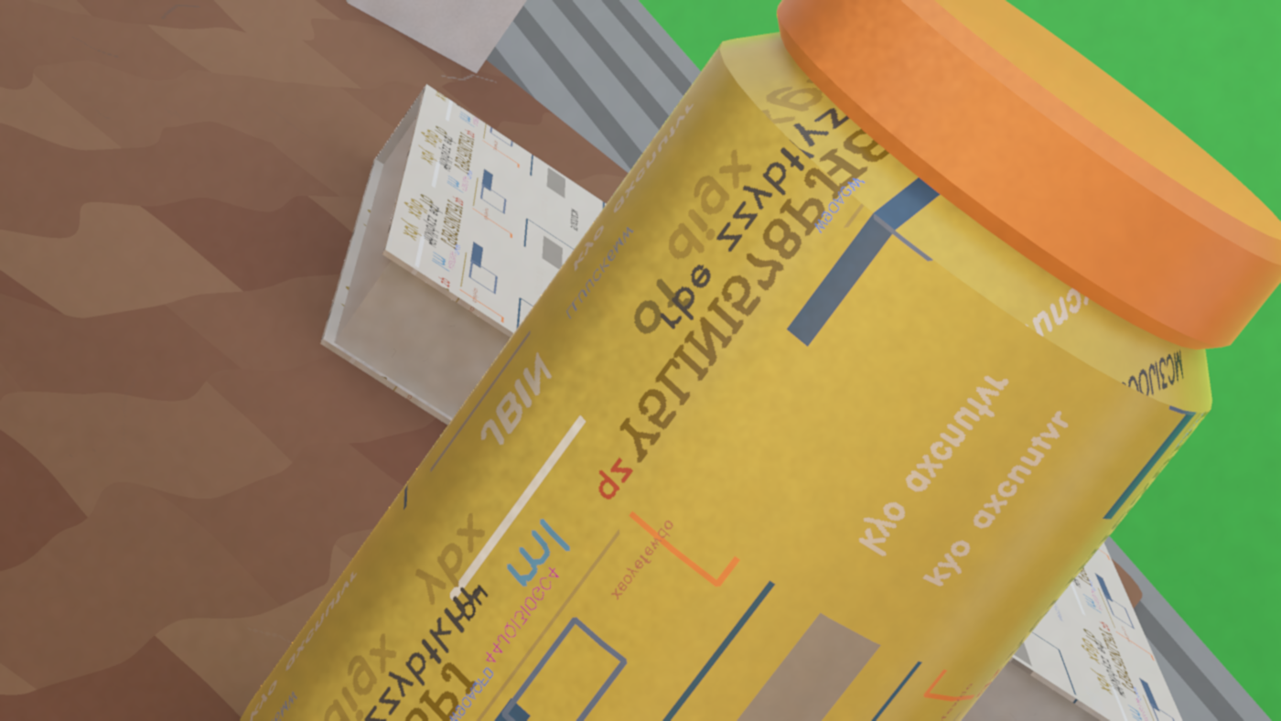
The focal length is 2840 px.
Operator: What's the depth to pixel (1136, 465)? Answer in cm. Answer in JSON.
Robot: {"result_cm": 30.4}
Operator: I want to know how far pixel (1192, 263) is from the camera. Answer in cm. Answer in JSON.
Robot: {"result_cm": 29.2}
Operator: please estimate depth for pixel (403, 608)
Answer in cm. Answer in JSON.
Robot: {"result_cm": 31.5}
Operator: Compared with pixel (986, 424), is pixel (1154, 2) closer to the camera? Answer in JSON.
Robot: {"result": false}
